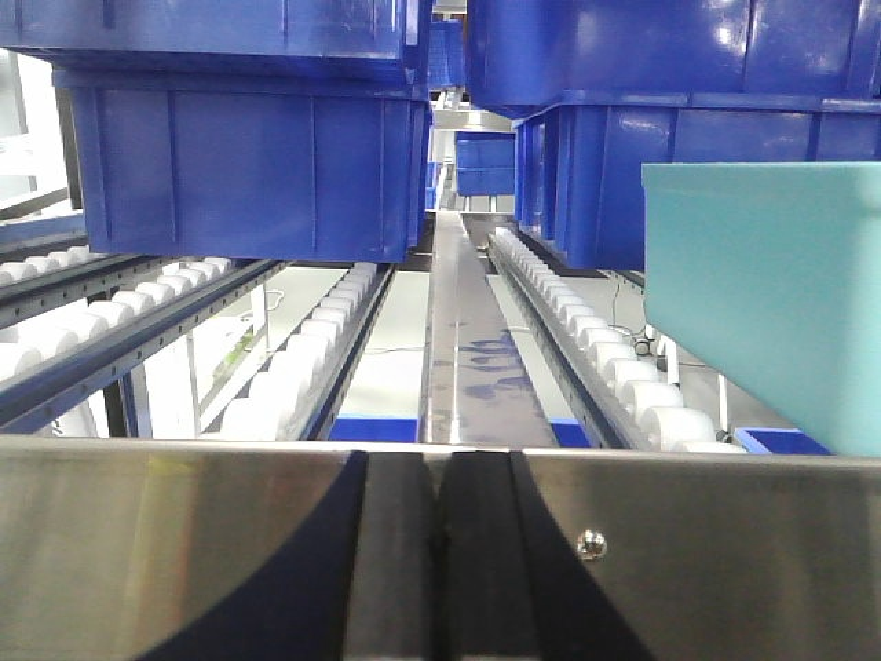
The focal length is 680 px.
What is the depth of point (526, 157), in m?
1.09
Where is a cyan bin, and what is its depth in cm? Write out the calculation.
Location: (764, 305)
Opposite edges: (761, 164), (761, 401)
Size in the image = 401 - 164 = 237 px
True size ≈ 10.2 cm
Depth = focal length * true size / size in the image = 680 * 10.2 / 237 = 29.3 cm
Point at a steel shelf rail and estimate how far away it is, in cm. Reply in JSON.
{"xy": [181, 539], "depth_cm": 18.5}
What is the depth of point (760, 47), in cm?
69.1
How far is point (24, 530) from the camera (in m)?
0.18
